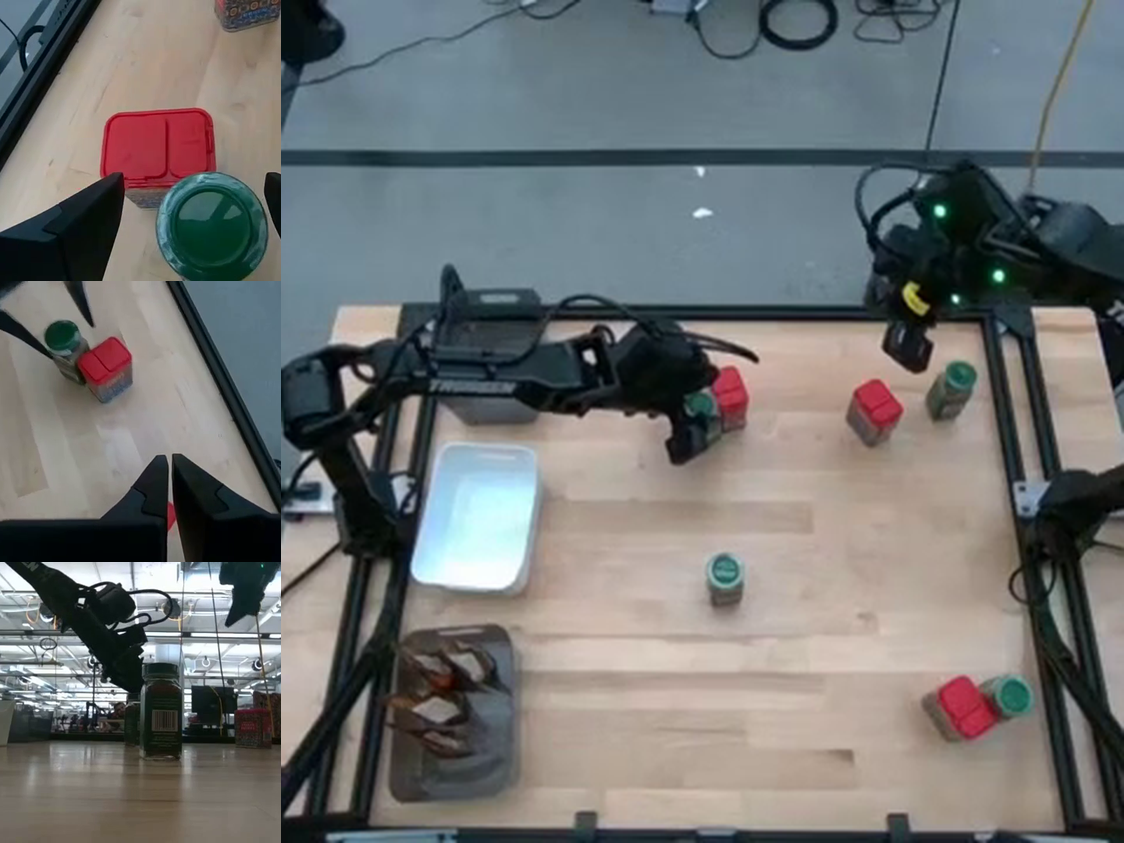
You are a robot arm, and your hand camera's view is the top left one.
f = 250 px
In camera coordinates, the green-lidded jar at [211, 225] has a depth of 9.5 cm.
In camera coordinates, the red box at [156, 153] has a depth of 14.1 cm.
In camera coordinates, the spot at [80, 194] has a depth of 8.7 cm.
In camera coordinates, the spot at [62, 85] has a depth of 28.4 cm.
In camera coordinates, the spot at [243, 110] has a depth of 22.7 cm.
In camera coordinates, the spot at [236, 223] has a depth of 9.3 cm.
